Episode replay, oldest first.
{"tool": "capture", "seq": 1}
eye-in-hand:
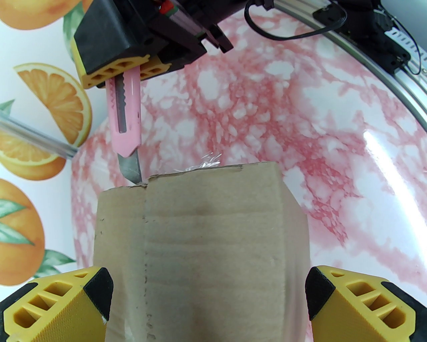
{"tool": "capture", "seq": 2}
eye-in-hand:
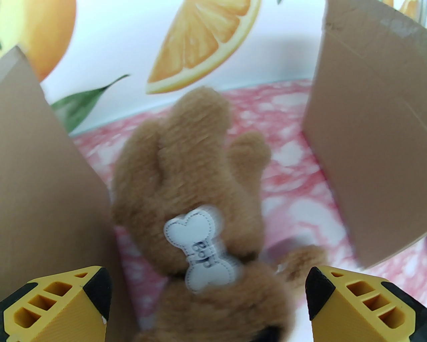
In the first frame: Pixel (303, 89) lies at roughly 28.0 cm from the camera.
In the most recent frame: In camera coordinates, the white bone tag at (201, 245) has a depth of 13.1 cm.
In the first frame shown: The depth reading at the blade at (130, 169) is 15.2 cm.
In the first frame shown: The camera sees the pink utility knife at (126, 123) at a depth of 14.0 cm.
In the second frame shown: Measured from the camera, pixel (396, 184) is 13.5 cm away.
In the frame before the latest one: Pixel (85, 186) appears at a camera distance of 51.3 cm.
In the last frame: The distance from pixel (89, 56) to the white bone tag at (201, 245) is 35.1 cm.
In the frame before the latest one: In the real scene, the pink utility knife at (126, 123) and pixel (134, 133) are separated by 1.0 cm, point to point.
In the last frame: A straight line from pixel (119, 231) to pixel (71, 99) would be 27.4 cm long.
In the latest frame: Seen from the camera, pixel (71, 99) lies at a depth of 34.8 cm.
